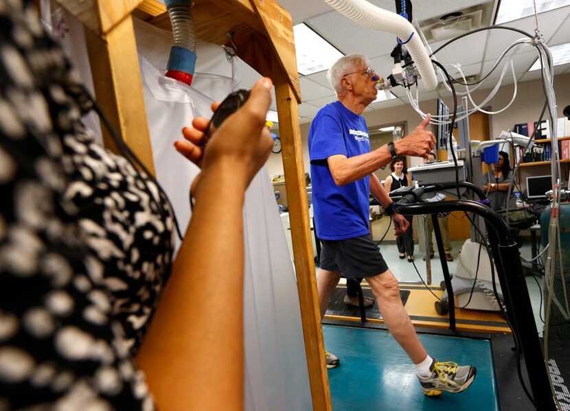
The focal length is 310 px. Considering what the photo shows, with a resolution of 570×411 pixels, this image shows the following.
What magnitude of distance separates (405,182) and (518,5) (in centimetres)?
234

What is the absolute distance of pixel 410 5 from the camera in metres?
1.86

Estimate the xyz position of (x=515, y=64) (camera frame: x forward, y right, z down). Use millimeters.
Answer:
(4648, 3406, -2091)

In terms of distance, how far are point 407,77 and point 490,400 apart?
5.88ft

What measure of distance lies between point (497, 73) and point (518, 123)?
113cm

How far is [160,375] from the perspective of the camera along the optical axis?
1.11 feet

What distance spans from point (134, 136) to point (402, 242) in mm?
4179

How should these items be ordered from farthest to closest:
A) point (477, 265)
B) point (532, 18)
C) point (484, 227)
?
1. point (532, 18)
2. point (484, 227)
3. point (477, 265)

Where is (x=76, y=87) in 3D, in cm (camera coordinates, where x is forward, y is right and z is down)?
(37, -25, -14)

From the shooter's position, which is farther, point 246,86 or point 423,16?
point 246,86

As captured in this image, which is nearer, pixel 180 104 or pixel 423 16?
pixel 180 104

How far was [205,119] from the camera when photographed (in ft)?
1.92

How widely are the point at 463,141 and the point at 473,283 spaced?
113 centimetres

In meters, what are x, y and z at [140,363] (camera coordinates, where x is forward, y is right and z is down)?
(0.37, -0.17, 0.19)

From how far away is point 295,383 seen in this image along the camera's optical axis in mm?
1151

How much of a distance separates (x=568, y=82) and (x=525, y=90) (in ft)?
2.08

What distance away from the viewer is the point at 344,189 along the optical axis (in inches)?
66.7

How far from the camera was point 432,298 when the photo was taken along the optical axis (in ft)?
8.52

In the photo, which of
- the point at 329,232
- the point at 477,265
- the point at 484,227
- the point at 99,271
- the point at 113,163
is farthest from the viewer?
the point at 484,227

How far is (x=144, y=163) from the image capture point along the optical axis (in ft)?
1.93

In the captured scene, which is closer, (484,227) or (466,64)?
(484,227)

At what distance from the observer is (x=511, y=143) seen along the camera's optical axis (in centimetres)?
258

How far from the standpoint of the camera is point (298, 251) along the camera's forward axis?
1057mm
